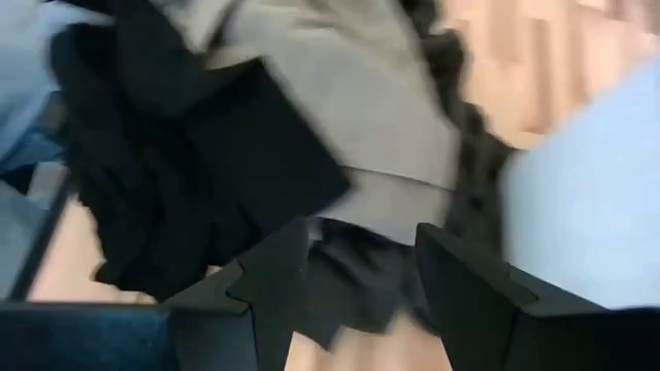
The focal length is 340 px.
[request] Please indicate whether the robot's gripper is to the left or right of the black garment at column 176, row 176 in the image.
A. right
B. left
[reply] A
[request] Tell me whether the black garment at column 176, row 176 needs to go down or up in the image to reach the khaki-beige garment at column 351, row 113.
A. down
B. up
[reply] B
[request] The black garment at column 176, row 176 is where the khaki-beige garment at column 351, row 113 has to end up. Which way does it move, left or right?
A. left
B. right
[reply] A
